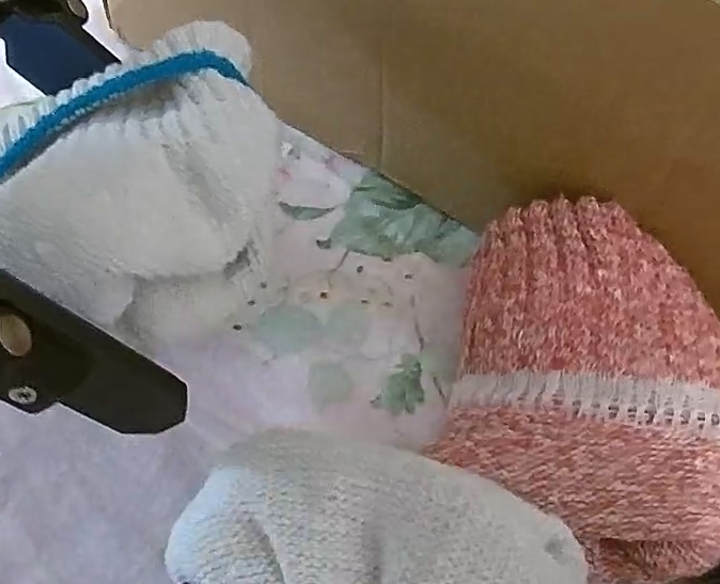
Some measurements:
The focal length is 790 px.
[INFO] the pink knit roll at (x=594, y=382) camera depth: 15.7 cm.
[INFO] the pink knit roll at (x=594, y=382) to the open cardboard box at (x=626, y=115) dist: 5.6 cm.
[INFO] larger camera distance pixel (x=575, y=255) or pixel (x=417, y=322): Pixel (x=417, y=322).
